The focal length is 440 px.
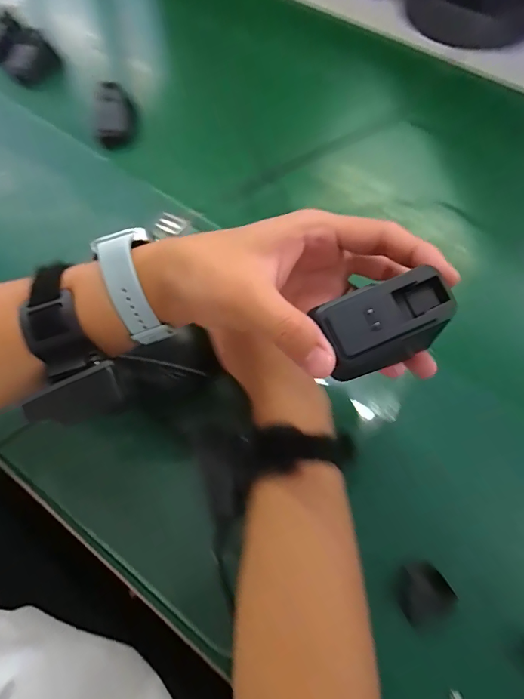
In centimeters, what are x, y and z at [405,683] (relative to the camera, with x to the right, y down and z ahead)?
(11.0, 25.7, 33.6)

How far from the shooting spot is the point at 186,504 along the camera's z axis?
0.483 m

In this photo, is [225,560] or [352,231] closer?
[352,231]

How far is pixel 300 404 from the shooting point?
1.045ft

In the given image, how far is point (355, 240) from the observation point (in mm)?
232

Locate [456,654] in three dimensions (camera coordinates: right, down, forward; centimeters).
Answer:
(14.9, 23.4, 33.5)

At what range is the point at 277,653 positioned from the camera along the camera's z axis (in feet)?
0.880

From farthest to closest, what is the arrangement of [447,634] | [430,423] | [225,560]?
1. [430,423]
2. [447,634]
3. [225,560]

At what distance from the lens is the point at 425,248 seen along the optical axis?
0.218 m

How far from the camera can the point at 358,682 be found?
250 millimetres

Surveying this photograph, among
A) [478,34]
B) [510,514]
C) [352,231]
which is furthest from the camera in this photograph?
[478,34]

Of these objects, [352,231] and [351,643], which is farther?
[351,643]

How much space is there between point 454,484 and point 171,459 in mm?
298

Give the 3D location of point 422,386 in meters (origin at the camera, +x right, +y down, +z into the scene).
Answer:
(0.195, 0.045, 0.531)

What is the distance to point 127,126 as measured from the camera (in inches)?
20.46

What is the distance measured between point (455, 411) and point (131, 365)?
36.7cm

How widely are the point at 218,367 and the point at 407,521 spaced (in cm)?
26.1

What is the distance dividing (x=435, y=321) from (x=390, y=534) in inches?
12.45

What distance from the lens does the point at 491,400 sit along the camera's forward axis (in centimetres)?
49.7

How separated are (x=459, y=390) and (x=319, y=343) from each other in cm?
37.3

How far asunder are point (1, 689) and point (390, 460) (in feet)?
1.291

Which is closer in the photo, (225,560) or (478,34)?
(225,560)

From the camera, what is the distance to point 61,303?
10.47 inches
